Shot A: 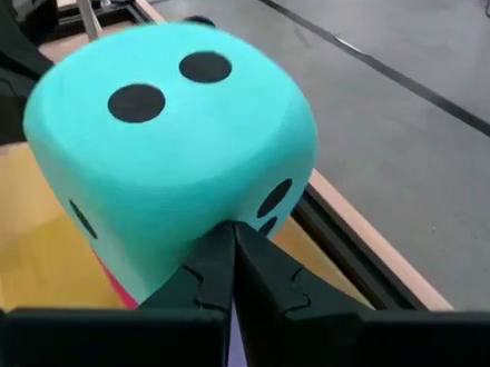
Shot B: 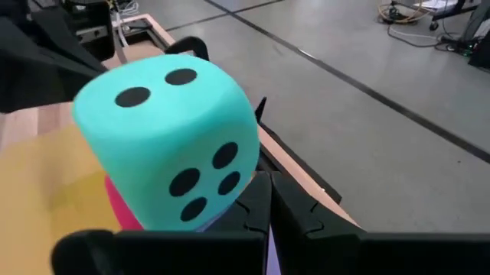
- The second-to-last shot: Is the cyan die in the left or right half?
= left
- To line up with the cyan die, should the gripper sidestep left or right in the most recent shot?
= left
